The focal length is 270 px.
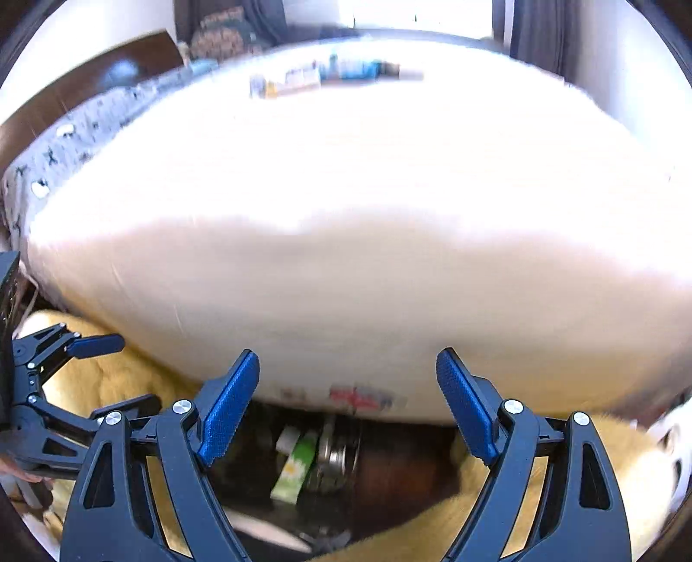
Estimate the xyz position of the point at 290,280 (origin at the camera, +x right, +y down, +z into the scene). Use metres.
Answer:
(-0.026, -0.002, 0.126)

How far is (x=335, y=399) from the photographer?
18.5 centimetres

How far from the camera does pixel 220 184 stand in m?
0.14

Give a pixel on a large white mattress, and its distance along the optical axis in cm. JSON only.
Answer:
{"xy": [346, 238], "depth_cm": 11.8}

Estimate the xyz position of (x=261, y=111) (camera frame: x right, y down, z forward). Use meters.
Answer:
(-0.090, -0.187, 0.233)

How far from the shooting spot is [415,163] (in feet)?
0.43

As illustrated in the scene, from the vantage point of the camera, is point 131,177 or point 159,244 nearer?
point 159,244

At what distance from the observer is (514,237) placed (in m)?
0.10

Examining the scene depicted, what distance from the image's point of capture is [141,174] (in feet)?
0.64

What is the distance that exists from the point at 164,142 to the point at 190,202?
202 mm

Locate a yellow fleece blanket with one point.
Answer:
(113,376)

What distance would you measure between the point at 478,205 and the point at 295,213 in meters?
0.09

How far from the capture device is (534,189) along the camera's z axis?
114mm

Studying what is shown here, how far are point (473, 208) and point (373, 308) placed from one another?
6.7 cm

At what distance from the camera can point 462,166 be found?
12.8cm

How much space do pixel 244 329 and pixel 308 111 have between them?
0.650ft

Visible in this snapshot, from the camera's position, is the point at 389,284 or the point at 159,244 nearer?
the point at 389,284

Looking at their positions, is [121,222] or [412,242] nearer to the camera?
[412,242]

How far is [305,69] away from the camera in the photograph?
264 mm
